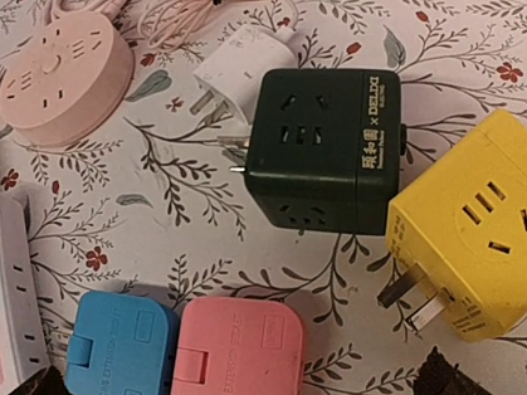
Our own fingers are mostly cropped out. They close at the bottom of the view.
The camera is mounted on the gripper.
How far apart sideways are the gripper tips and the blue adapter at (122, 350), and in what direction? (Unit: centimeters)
Left 5.4 centimeters

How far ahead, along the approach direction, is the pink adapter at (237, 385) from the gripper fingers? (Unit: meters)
0.047 meters

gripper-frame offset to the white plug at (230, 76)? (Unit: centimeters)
Left 0.4 centimeters, up 4.1 centimeters, forward 15.6 centimeters

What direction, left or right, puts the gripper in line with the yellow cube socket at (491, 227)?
Right

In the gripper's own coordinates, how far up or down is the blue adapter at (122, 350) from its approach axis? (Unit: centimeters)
Down 6.4 centimeters

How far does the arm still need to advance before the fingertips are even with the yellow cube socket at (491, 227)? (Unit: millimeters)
38 millimeters

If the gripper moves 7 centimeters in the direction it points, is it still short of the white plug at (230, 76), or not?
Yes

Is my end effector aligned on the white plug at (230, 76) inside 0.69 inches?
No

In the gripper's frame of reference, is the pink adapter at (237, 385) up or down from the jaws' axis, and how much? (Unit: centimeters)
Down 6.0 centimeters

